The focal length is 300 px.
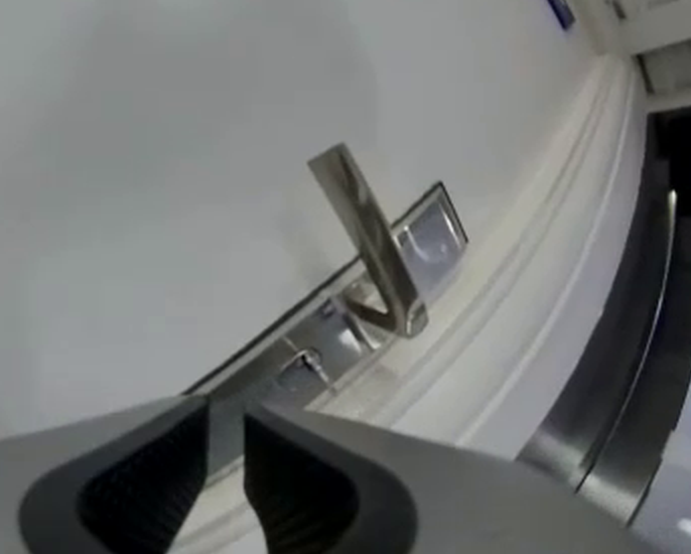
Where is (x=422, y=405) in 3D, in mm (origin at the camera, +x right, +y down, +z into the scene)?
(67, 106, 260)

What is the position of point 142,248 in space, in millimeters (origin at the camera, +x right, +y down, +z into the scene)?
(-128, -17, 163)

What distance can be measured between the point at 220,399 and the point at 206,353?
0.035 m

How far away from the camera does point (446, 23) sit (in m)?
0.289

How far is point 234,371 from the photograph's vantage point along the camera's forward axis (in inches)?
7.87

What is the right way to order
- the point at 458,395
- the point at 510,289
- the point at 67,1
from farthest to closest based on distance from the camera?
the point at 510,289 > the point at 458,395 > the point at 67,1

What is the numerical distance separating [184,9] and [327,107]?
0.134 m

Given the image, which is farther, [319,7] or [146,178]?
[319,7]

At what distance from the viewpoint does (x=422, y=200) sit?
278mm

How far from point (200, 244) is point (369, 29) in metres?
0.244

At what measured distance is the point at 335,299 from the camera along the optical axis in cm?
23.0

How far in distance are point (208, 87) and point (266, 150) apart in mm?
62

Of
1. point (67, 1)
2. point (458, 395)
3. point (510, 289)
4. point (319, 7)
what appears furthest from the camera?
point (510, 289)

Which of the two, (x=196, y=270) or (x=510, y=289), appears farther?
(x=510, y=289)

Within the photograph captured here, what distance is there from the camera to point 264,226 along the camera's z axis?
207mm

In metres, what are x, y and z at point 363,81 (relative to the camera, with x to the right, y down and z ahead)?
(0.025, -0.162, 0.237)

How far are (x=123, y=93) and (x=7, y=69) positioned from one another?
0.093m

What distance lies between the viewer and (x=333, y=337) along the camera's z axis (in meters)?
0.233

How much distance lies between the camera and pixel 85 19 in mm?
113

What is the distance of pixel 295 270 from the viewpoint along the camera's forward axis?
0.224 metres

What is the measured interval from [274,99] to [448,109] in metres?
0.185

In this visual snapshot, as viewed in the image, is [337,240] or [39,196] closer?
[39,196]

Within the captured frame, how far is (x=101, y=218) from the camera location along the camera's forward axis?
0.146 m
